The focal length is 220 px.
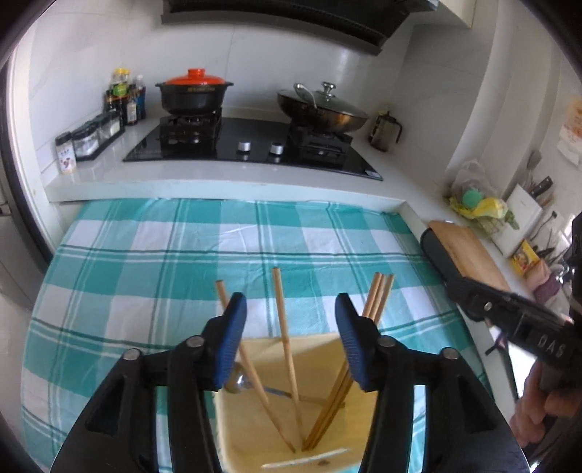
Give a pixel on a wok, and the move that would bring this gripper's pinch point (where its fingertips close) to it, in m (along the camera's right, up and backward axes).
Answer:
(324, 109), offset (0.096, 0.391, -0.402)

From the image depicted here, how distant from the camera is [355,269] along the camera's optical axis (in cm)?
42.1

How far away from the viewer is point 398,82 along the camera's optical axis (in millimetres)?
790

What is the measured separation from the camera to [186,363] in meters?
0.063

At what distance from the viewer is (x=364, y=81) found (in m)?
0.805

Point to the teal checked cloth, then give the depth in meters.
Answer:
(164, 262), 0.339 meters

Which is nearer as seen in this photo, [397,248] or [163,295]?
[163,295]

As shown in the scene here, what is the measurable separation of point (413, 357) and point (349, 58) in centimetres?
109.3

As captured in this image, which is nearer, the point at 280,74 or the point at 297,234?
the point at 297,234

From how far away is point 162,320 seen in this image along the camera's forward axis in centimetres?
27.0

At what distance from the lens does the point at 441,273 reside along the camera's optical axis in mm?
439

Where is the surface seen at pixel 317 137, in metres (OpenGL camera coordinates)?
(0.091, 0.327, -0.658)

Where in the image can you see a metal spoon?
(236, 378)

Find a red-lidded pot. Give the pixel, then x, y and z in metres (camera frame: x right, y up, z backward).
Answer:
(195, 91), at (-0.258, 0.410, -0.478)

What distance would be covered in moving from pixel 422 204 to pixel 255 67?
820 mm

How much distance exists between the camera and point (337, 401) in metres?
0.183

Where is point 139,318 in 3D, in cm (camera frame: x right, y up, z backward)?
(-21.6, -11.3, -26.0)

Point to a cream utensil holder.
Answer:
[327,429]

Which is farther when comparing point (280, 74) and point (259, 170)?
point (280, 74)

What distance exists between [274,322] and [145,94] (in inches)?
39.67

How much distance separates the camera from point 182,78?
1.536 ft

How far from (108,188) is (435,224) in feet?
2.646

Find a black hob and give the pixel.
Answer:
(251, 146)
